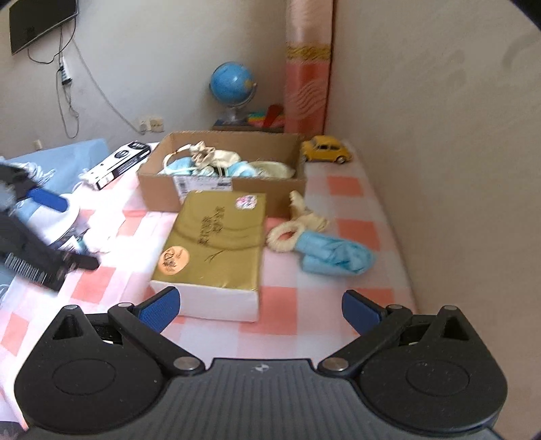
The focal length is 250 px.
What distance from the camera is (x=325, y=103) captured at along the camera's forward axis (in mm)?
804

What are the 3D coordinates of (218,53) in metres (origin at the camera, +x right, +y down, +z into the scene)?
(-0.216, -0.878, 1.002)

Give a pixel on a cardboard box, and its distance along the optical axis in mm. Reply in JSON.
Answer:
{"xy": [237, 186], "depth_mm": 307}

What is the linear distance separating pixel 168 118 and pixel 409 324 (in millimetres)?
1475

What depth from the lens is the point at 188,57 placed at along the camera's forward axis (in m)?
1.009

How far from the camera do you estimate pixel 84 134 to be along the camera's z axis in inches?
50.63

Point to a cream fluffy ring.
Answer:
(286, 235)

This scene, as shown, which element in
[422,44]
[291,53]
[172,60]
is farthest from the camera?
[172,60]

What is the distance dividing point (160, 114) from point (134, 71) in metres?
0.315

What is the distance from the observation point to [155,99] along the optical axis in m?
1.169

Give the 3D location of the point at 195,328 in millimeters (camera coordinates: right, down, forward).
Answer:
(-65, 95, 229)

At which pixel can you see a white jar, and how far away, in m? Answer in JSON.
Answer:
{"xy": [64, 227], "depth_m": 0.244}

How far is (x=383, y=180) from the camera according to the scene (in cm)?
36.7

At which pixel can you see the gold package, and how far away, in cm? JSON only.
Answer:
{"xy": [216, 237], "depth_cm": 23.4}

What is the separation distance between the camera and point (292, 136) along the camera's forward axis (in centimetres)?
38.7

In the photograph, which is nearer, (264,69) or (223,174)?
(223,174)

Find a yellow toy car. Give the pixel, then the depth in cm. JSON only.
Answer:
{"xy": [326, 149], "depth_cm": 44.3}

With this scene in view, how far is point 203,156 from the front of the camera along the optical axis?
1.155 ft

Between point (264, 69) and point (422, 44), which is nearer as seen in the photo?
point (422, 44)

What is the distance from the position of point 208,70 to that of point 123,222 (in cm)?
108.2

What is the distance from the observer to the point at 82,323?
63 mm

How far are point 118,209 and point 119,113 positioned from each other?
1.244 m

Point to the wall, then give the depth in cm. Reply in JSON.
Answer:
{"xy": [440, 135], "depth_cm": 20.9}
